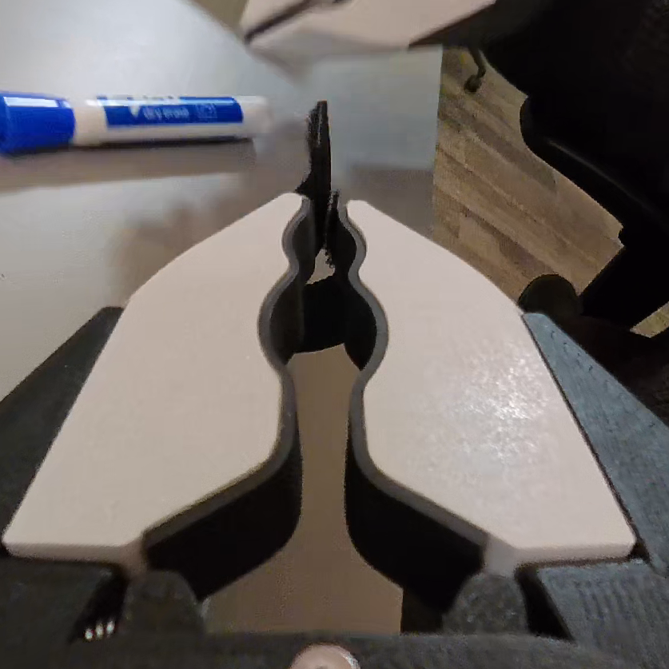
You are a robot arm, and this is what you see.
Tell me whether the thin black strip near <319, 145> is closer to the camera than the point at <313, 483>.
Yes

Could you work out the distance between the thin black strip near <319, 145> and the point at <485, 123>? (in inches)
98 inches

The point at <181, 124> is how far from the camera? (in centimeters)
24 centimeters

